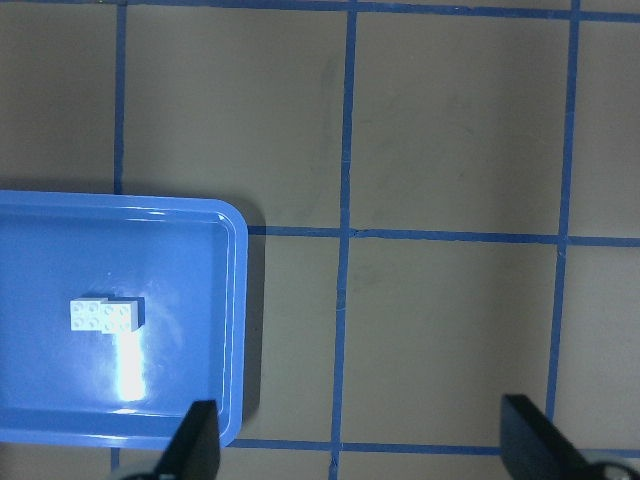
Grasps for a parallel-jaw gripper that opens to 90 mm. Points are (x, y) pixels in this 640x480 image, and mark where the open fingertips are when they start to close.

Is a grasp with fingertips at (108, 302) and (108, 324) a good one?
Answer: No

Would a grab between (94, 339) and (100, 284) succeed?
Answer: Yes

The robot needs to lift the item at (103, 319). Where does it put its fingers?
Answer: [[107, 338], [109, 288]]

